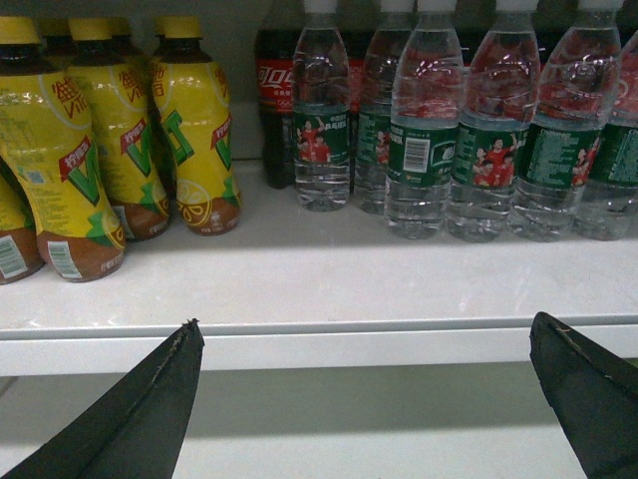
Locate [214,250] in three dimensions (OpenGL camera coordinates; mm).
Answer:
(-111, 0, -400)

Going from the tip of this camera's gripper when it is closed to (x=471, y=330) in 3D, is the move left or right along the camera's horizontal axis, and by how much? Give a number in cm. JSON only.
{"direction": "right", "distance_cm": 10.1}

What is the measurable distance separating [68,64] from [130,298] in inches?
8.20

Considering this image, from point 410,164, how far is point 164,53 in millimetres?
239

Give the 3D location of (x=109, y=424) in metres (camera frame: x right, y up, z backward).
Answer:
(-0.036, -0.029, -0.066)

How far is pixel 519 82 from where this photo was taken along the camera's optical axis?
331 millimetres

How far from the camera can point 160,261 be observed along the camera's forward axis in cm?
38.1

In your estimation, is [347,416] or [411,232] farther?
[347,416]

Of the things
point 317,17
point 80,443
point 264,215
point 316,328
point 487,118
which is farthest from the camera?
point 264,215

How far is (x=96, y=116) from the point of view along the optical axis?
340 mm

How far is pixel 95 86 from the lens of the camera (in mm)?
332

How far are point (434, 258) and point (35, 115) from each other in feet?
1.110

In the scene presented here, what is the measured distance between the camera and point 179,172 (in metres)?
0.389

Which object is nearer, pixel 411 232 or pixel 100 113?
pixel 100 113

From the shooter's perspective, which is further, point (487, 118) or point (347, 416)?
point (347, 416)

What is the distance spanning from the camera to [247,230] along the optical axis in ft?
1.436

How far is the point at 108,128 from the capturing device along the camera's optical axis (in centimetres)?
34.8

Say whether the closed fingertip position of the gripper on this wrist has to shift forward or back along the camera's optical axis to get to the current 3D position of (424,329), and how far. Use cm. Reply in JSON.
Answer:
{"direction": "forward", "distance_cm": 21.2}

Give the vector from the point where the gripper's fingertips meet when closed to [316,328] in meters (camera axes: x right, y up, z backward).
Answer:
(-0.017, -0.037, -0.209)

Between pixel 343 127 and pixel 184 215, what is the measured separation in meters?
0.189

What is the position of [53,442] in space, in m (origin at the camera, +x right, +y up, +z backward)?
(-0.044, -0.031, -0.064)

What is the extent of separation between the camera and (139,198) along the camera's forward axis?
0.390 metres

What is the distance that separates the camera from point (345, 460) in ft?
1.552

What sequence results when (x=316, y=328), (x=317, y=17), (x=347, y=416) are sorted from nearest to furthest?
(x=316, y=328) → (x=317, y=17) → (x=347, y=416)

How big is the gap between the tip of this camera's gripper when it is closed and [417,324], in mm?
222

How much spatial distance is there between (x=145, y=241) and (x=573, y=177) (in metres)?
0.420

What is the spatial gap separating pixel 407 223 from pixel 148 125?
0.874ft
